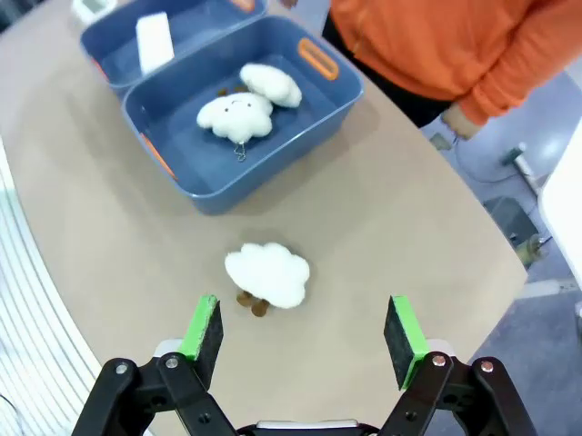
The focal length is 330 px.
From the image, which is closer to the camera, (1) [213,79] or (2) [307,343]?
(2) [307,343]

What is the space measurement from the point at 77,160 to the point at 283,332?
1.331ft

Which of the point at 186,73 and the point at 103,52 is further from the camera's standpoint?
the point at 103,52

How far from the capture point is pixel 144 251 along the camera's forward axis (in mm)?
413

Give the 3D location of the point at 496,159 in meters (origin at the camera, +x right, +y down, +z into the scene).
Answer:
(1.152, -0.368, 1.586)

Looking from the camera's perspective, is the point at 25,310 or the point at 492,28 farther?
the point at 25,310

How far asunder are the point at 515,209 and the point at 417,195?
842 millimetres

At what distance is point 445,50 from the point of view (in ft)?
1.428

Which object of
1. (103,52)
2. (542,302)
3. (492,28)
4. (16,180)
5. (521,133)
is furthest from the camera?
(521,133)

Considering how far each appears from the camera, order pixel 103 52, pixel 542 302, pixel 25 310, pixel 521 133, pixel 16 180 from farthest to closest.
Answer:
1. pixel 521 133
2. pixel 542 302
3. pixel 25 310
4. pixel 103 52
5. pixel 16 180

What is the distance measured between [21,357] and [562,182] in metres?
1.203

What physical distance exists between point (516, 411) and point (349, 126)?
0.477 metres

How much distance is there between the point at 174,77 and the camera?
0.408 metres

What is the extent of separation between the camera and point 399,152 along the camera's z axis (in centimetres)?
49.2

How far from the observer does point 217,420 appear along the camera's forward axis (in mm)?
71

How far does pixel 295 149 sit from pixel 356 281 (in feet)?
0.629

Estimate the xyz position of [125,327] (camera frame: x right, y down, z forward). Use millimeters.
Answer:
(-219, 136, 383)

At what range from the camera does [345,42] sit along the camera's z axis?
0.597 meters

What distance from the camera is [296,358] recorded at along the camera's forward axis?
39.9cm

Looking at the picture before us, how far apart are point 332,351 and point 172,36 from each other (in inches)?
22.94

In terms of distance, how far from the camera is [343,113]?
0.406 meters

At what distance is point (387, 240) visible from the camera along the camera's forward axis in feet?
1.485

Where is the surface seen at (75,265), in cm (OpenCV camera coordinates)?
(-30.6, 5.8, 39.6)
